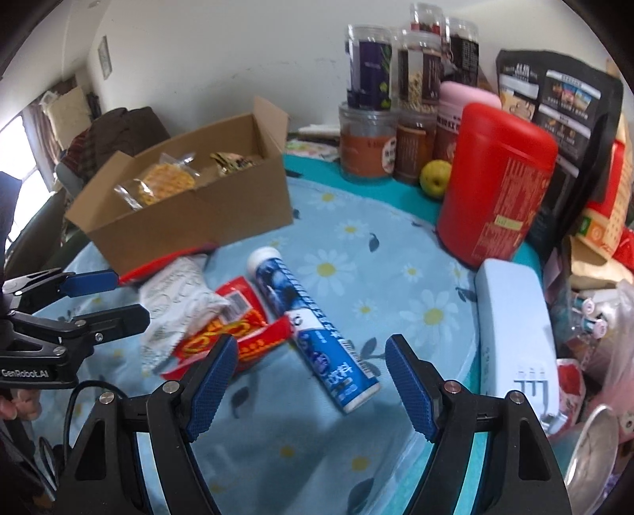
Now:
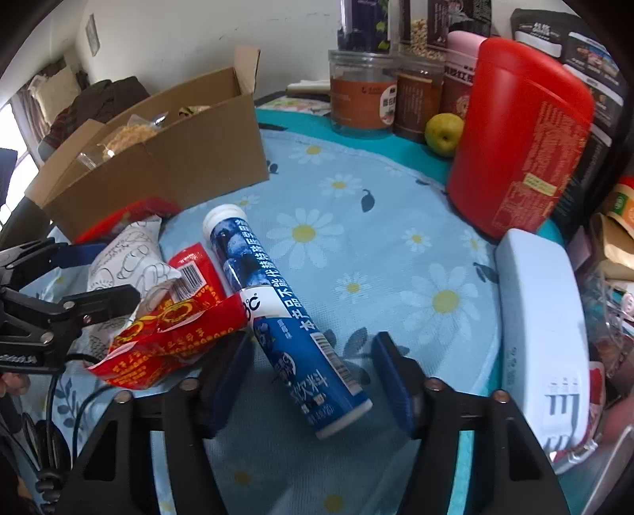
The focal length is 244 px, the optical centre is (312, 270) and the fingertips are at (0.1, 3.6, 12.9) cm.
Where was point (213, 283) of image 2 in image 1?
[257, 307]
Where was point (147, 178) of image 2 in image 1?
[192, 219]
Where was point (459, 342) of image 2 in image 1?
[443, 346]
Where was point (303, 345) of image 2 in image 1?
[334, 347]
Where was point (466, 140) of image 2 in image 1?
[451, 190]
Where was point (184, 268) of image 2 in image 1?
[231, 295]
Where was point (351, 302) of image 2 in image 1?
[365, 319]
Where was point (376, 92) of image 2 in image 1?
[379, 145]
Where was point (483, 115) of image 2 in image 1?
[463, 171]
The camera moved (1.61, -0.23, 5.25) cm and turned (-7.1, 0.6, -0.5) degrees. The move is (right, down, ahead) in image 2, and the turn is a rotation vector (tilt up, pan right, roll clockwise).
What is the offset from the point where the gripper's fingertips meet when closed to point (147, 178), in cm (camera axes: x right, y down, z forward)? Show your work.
Same point in image 1: (192, 219)
Lens distortion: too large to triangulate
Depth ≈ 15.6 cm
Right of the camera ≈ -13.6 cm
Down from the camera ≈ -7.6 cm
Offset = (right, down, depth) − fingertips = (-13.6, -7.6, 15.6) − (0.1, 3.6, 12.9) = (-13.7, -11.2, 2.7) cm
Between the fingers? no
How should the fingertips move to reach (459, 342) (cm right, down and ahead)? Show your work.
Same point in image 1: (443, 346)
Lens distortion: large, but it mostly cancels out here
Without the rotation = (443, 346) rotated by (7.1, -0.6, 0.5) degrees = (435, 315)
Parallax in y = 315 − 342 = -27 px
Pixels from centre = 315 − 270 = 45 px
Depth = (focal length × move down − pixels from centre × move ahead) / parallax = (244 × (-0.23) − 45 × 5.25) / (-27) = (-56.12 − 236.25) / (-27) = -292.37 / (-27) = 10.8 cm
Right of the camera ≈ 7.7 cm
Down from the camera ≈ 3.8 cm
Offset = (right, down, depth) − fingertips = (7.7, 3.8, 10.8) − (0.1, 3.6, 12.9) = (7.6, 0.2, -2.1) cm
Between the fingers? no
